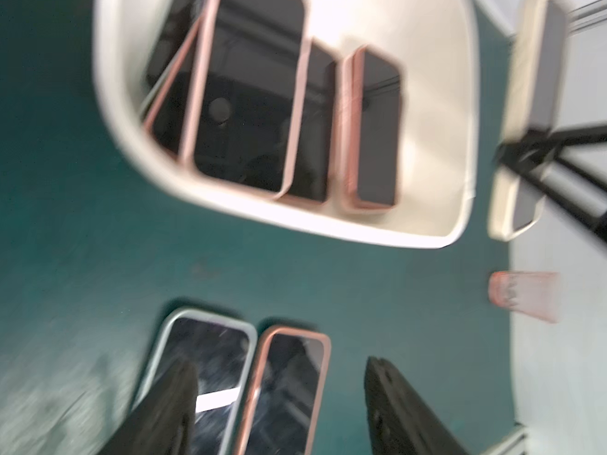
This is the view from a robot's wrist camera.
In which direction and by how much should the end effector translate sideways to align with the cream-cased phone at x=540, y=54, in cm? right: 15.9
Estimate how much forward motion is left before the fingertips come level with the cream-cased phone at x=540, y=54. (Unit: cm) 14.7
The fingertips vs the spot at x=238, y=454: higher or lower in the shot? higher
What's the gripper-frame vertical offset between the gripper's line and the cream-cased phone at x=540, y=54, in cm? up: 7.8
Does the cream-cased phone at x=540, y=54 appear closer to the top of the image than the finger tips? yes
